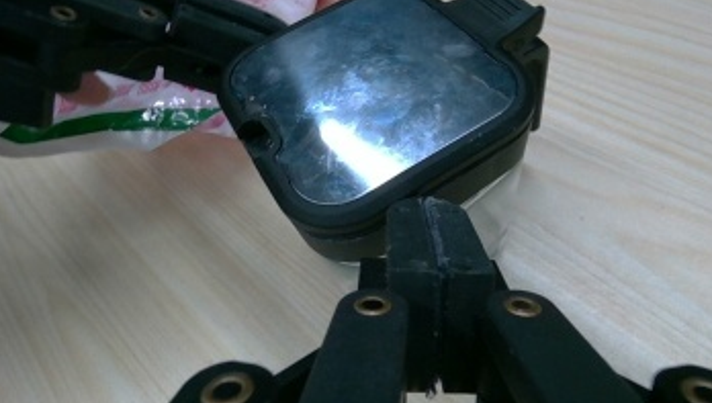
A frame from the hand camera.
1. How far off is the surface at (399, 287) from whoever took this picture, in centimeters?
Close to 7.3 centimeters.
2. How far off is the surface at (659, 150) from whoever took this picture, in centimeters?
Close to 18.9 centimeters.
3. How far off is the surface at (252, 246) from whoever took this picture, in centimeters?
Close to 20.6 centimeters.
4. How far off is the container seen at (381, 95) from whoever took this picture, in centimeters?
Close to 11.9 centimeters.
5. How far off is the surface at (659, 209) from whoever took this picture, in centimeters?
Close to 17.5 centimeters.
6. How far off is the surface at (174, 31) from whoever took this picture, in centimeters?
Close to 13.6 centimeters.
